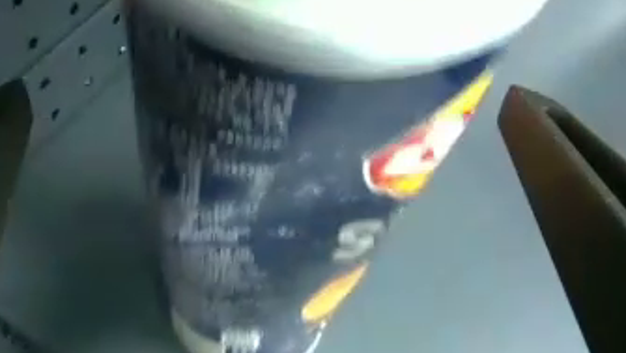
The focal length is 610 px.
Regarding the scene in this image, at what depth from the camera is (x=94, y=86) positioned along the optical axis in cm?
30.2

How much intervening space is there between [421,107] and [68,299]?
0.680ft

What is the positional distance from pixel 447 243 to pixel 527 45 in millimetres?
141

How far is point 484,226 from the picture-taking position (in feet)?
0.984

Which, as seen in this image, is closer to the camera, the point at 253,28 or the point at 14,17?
the point at 253,28

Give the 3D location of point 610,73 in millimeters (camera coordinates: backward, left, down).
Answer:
(-361, -160, -57)

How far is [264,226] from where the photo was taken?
0.125 meters

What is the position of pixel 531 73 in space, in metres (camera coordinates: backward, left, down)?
(-0.354, -0.117, -0.057)

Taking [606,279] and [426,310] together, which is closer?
[606,279]

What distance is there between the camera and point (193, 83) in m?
0.091

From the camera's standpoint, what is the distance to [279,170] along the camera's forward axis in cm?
10.7

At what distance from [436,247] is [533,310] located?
0.150 ft

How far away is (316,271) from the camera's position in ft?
0.492

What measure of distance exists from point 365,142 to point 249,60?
27 mm

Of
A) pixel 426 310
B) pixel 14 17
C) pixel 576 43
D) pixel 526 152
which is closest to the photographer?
pixel 526 152

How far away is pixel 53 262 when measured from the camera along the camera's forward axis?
260 millimetres

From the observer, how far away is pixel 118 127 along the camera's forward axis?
30.0cm

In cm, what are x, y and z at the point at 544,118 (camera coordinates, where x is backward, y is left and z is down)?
(-12.1, -4.2, -1.1)

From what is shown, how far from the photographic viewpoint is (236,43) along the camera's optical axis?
8.1 centimetres

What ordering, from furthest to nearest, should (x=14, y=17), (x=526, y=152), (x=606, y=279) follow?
(x=14, y=17), (x=526, y=152), (x=606, y=279)

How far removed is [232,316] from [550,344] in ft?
0.511

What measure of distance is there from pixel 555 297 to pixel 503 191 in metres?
0.053

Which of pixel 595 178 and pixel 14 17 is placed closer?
pixel 595 178
